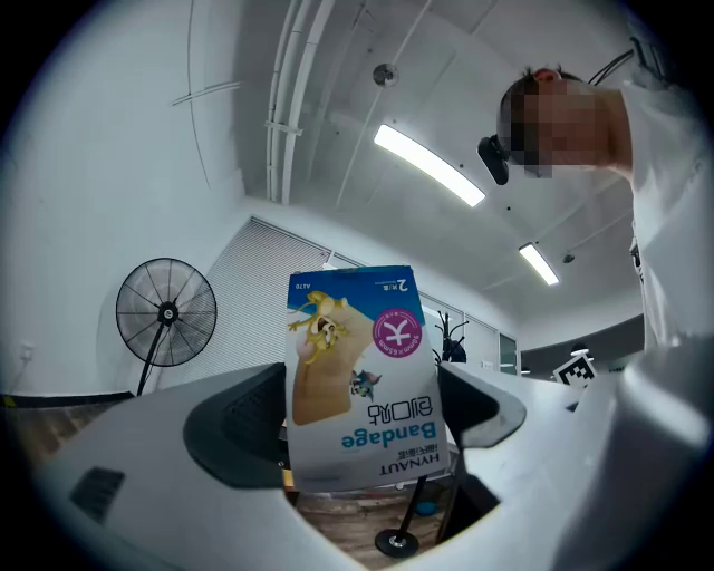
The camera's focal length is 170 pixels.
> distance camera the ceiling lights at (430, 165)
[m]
1.31
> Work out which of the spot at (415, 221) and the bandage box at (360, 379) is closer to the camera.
bandage box at (360, 379)
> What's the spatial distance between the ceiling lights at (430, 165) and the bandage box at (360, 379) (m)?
1.79
